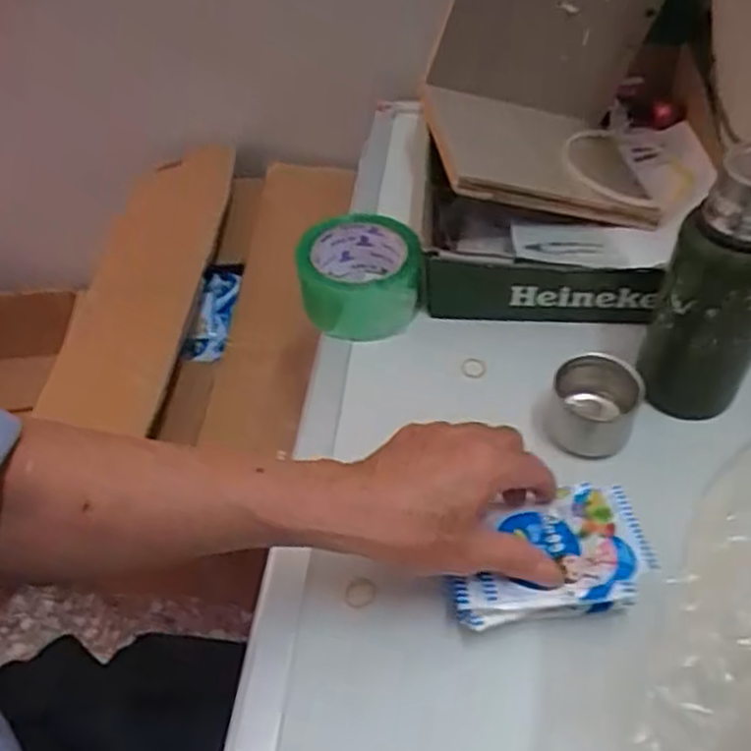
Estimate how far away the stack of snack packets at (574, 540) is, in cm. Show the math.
Endpoints: (449, 587), (654, 553)
Real size ≈ 13.0 cm
Size in pixels = sqrt((654 - 449)^2 + (587 - 553)^2) = 208 px
Focal length ≈ 730 px
Distance from the camera = focal length * real size / size in pixels = 730 * 13.0 / 208 = 45.6 cm
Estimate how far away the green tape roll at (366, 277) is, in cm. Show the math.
Endpoints: (358, 213), (358, 341)
Real size ≈ 11.1 cm
Size in pixels = 341 - 213 = 128 px
Distance from the camera = focal length * real size / size in pixels = 730 * 11.1 / 128 = 63.3 cm
